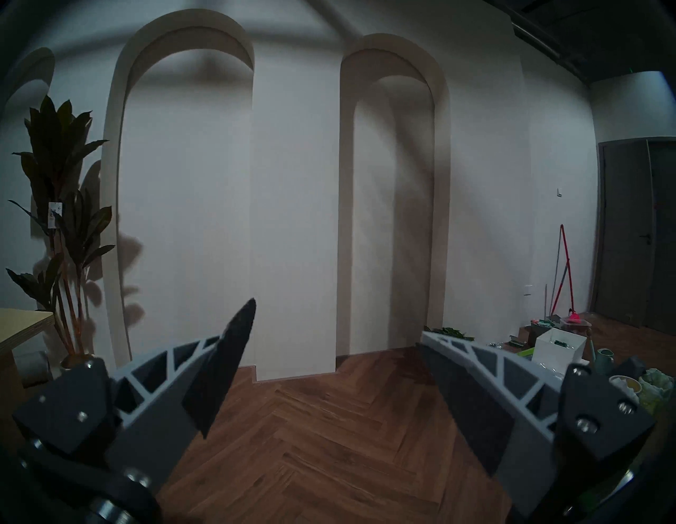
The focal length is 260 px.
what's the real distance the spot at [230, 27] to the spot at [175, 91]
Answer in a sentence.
A straight line from the spot at [230, 27] to the spot at [175, 91] would be 51 centimeters long.
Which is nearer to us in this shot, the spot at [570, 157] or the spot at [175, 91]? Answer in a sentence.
In this photo, of the spot at [570, 157] and the spot at [175, 91], the one closer to the camera is the spot at [175, 91].
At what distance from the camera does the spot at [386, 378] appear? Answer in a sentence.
The range from the camera to the spot at [386, 378] is 152 centimeters.
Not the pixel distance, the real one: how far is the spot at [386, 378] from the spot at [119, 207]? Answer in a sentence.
A straight line from the spot at [386, 378] to the spot at [119, 207] would be 189 centimeters long.
